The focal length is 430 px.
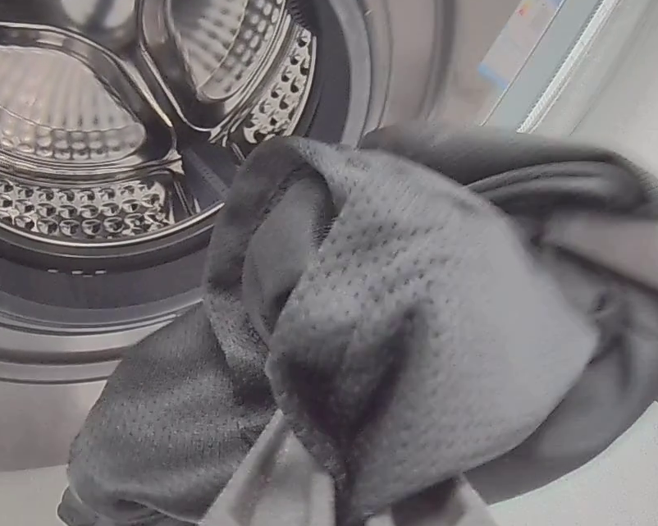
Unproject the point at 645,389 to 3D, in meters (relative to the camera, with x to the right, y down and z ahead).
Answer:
(0.082, 0.038, 0.099)

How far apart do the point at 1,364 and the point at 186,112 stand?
1.269 ft

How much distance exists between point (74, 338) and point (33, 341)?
33 millimetres

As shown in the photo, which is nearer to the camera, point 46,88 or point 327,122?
point 327,122

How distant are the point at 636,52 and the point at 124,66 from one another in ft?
7.89

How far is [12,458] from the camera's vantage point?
0.42m

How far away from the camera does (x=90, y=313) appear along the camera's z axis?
31.2cm

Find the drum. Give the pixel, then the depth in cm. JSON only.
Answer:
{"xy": [93, 93], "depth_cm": 44.5}

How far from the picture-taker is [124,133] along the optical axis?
51.0cm

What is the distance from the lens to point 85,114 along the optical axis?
18.02 inches

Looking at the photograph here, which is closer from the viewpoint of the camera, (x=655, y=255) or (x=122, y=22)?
(x=655, y=255)

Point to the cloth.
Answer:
[422, 339]

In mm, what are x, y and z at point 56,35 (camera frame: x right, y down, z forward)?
(-302, -228, 368)

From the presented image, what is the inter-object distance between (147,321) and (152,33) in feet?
1.06

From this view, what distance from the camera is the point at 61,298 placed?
30.1 cm

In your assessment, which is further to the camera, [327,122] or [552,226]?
[327,122]

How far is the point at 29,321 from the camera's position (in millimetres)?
280

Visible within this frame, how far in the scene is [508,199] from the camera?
0.352 feet

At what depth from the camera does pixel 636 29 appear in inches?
61.90
